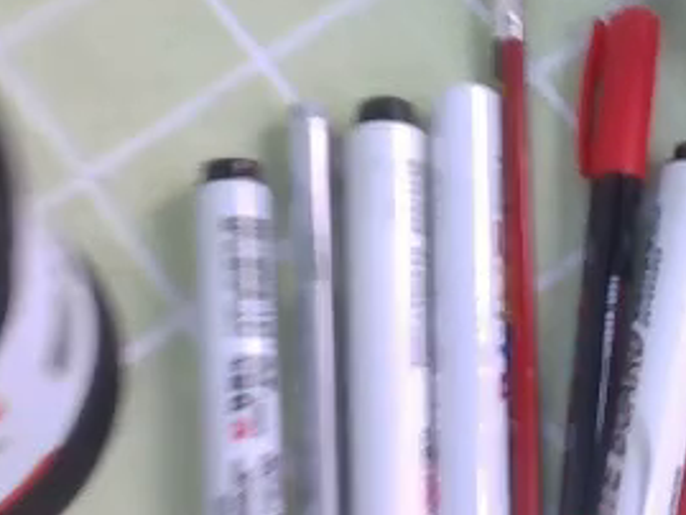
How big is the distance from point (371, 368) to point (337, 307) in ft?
0.060

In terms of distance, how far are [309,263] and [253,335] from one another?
0.021 metres

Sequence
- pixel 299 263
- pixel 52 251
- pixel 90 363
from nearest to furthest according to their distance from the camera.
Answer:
1. pixel 52 251
2. pixel 90 363
3. pixel 299 263

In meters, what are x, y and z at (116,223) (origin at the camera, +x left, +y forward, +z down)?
(0.051, 0.348, -0.008)

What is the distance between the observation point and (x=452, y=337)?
0.323m

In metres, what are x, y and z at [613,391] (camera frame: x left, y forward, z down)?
(-0.056, 0.319, 0.028)

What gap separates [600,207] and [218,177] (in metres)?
0.083

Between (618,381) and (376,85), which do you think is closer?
(618,381)

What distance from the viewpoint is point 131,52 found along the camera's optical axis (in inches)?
14.19

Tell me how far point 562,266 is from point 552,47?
0.053 metres

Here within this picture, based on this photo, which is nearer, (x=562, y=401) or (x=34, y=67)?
(x=562, y=401)

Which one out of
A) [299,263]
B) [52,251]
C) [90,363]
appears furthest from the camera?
[299,263]

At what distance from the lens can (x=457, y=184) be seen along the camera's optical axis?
331 mm

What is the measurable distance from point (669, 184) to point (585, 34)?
45 mm

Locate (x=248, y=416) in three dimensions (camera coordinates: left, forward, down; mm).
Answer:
(19, 318, 32)

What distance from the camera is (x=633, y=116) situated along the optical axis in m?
0.335

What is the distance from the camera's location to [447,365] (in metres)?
0.322

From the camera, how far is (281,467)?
32.5cm

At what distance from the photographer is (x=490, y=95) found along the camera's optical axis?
1.108 ft

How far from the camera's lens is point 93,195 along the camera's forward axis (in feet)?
1.149

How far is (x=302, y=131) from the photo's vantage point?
1.126 ft

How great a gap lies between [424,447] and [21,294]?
0.096 metres

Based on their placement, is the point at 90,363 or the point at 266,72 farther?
the point at 266,72
